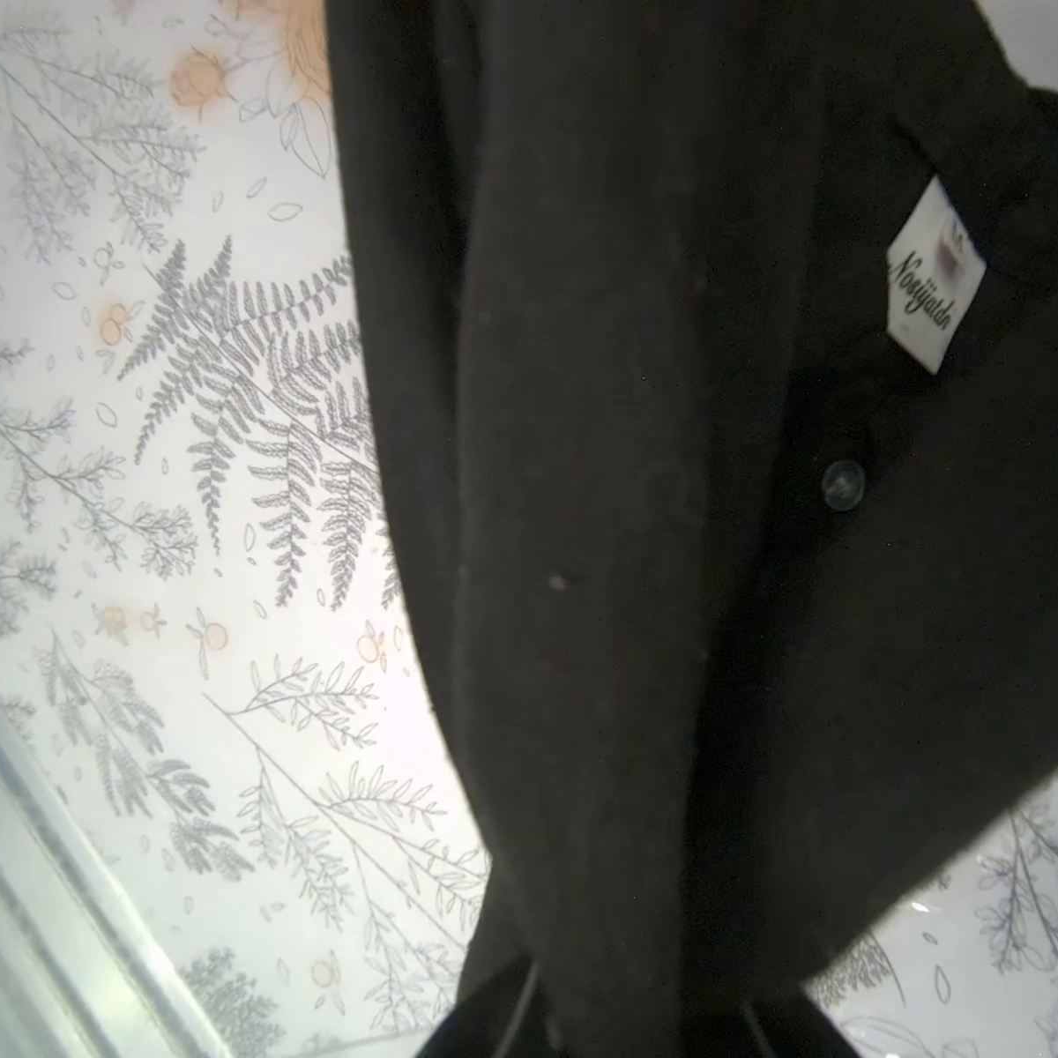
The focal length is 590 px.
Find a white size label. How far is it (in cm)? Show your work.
Position in the image: (944, 302)
Opposite edges: (887, 252), (974, 294)
Apparent size = √((974 − 887)² + (294 − 252)²) = 97 px
True size ≈ 2.4 cm
Distance = focal length × true size / apparent size = 590 × 2.4 / 97 = 14.6 cm
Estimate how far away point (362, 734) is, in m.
0.187
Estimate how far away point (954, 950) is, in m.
0.154
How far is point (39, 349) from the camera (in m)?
0.212
